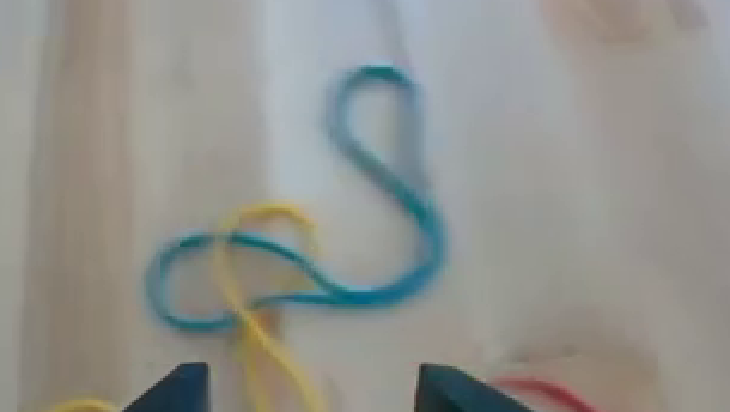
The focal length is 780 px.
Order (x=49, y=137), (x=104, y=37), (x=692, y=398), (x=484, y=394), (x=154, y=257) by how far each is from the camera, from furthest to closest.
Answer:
(x=104, y=37), (x=49, y=137), (x=154, y=257), (x=692, y=398), (x=484, y=394)

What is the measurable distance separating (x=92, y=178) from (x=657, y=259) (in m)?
0.16

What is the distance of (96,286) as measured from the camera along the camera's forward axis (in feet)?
0.71

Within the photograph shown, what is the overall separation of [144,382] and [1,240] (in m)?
0.07

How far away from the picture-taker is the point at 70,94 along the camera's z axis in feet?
0.85

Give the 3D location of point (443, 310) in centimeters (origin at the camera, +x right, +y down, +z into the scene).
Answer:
(2.0, 2.7, 20.7)

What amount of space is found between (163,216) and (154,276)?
2.0 cm

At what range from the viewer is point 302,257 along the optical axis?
0.22 m

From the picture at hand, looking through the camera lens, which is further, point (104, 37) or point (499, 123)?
point (104, 37)

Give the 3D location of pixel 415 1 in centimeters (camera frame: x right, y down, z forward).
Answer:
(1.5, -6.6, 26.6)

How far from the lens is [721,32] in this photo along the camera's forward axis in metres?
0.25

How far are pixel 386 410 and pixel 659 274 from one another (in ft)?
0.25

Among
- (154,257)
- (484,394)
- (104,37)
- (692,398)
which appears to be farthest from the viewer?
(104,37)

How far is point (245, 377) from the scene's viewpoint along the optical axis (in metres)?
0.20

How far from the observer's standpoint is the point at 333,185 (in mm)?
230

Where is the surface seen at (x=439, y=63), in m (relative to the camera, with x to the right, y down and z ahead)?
(0.022, -0.043, 0.251)

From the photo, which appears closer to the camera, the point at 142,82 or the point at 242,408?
the point at 242,408

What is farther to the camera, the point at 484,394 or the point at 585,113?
the point at 585,113

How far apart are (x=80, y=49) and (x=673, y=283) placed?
0.662ft

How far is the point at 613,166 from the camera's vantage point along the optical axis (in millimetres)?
226

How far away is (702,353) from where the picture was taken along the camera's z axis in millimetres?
196

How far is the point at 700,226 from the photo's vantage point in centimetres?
21.4

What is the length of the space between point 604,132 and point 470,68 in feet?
0.14
